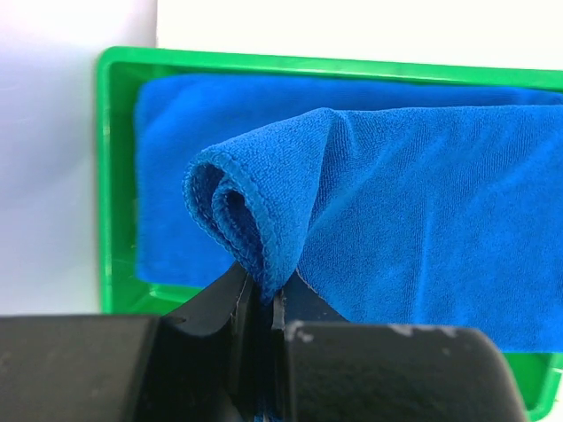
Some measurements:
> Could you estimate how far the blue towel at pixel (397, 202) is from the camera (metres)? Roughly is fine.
0.18
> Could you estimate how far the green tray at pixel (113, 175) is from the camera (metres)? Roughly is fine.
0.29
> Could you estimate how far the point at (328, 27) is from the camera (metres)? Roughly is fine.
0.30
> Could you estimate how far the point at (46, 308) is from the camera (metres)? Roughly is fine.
0.27
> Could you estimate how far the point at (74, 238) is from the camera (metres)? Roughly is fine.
0.28
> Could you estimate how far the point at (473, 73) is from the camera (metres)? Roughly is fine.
0.22
